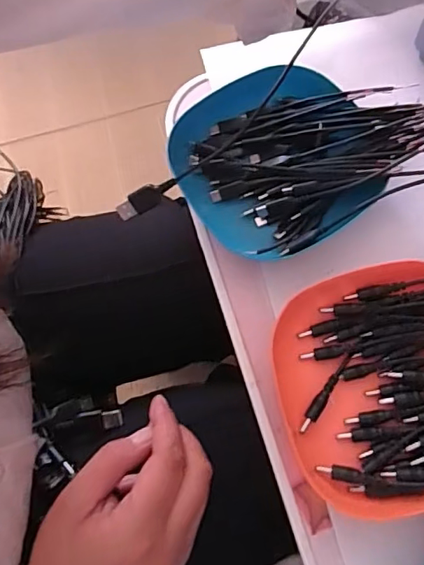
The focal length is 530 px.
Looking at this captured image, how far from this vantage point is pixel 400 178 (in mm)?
344

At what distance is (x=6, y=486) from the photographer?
316 mm

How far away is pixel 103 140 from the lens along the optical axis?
102.6 centimetres

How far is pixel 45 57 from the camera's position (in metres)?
0.962

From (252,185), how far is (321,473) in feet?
0.629

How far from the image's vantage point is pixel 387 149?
350 millimetres

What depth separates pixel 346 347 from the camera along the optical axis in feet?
1.127

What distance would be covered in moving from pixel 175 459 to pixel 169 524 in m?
0.033

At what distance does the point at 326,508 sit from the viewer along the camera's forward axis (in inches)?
13.01

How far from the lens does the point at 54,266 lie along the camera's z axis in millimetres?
431

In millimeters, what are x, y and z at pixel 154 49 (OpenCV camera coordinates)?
(-104, -431, 950)

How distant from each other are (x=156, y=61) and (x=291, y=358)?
0.782 m

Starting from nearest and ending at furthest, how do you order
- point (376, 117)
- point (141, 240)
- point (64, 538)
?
point (64, 538)
point (376, 117)
point (141, 240)

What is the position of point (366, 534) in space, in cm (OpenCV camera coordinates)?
(9.1, 14.3, 31.8)

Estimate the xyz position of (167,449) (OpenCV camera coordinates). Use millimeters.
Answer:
(-24, 95, 329)

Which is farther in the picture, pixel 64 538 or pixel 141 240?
pixel 141 240

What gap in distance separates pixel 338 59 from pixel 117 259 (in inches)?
9.74

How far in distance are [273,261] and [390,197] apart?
9.8 cm

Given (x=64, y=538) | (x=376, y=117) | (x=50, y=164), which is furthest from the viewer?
(x=50, y=164)

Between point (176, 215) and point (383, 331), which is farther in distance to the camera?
point (176, 215)

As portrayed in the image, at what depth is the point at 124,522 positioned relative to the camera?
310 millimetres

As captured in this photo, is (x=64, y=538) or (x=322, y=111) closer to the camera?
(x=64, y=538)

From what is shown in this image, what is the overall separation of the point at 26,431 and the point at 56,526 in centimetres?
5.4
